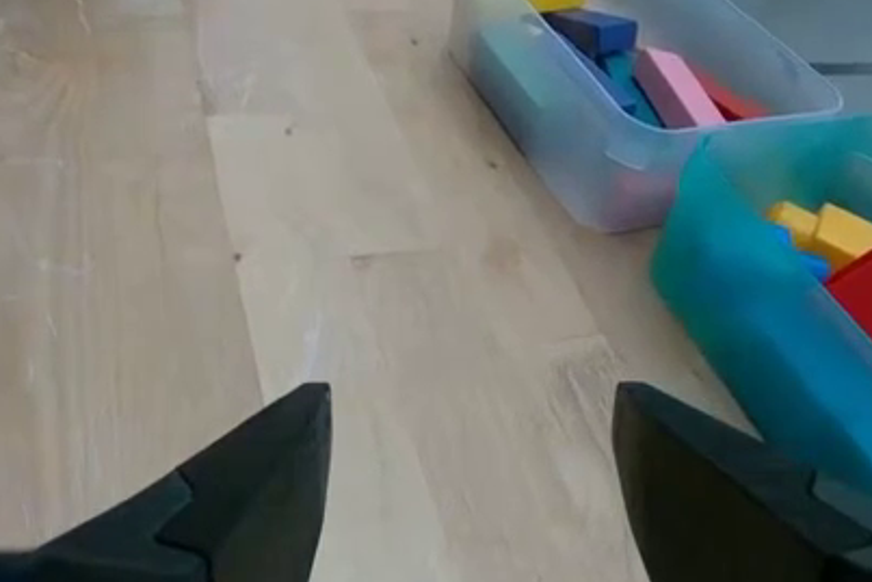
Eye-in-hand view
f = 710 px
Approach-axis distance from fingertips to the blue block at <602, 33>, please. approx. 293 millimetres
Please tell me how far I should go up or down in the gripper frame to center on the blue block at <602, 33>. up 52 millimetres
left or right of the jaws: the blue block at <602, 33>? right
